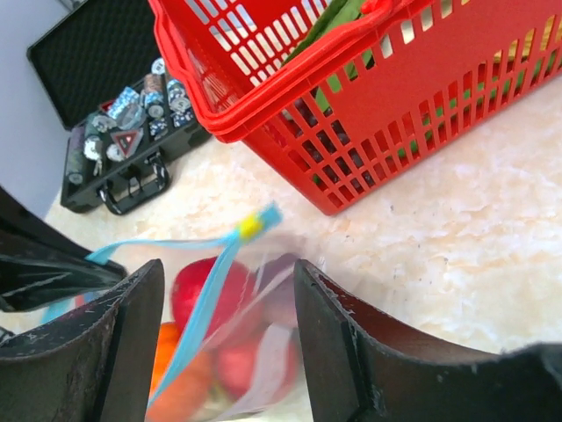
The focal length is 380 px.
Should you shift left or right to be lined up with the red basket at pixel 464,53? right
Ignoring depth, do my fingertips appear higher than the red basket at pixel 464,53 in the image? no
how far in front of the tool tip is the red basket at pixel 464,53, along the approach 22.8 cm
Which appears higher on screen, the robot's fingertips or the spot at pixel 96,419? the robot's fingertips
